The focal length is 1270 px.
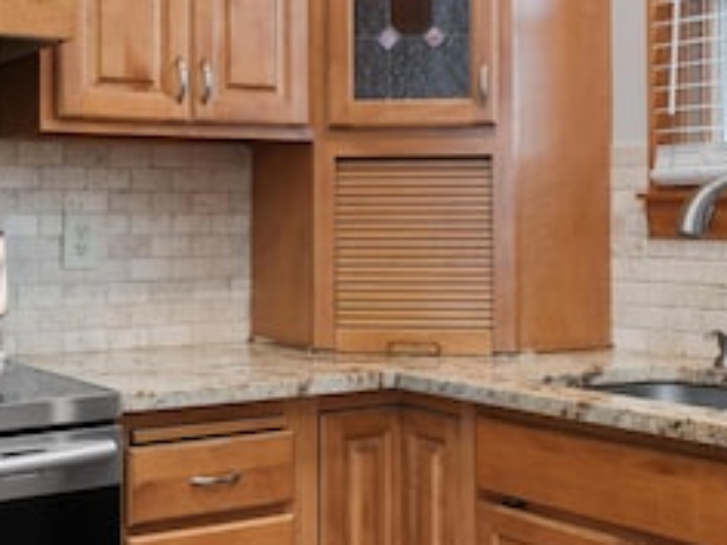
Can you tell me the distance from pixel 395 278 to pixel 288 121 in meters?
0.42

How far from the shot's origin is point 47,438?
213 cm

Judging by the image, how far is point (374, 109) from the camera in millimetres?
2801

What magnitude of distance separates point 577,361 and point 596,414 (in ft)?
2.15

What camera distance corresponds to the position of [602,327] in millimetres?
2909

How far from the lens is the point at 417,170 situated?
2.83m

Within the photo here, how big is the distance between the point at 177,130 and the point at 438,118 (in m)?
0.57

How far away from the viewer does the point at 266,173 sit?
3.03 metres

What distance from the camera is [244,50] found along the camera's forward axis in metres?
2.73

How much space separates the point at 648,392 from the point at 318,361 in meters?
0.68

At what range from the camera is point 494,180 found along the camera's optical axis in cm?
279

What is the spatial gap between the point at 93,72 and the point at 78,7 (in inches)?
5.2

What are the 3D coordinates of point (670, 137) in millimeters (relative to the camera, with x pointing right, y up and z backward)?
(675, 299, -2785)

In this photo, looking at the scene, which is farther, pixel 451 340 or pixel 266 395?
pixel 451 340

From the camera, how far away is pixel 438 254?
2.81 meters

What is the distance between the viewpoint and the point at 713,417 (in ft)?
6.21

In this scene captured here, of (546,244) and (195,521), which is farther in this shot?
(546,244)

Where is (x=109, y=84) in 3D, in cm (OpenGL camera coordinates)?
(-51, 38, -257)

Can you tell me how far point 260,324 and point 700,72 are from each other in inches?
46.2

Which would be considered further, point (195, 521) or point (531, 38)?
point (531, 38)

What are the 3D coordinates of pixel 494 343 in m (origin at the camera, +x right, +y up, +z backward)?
(0.29, -0.15, -2.80)
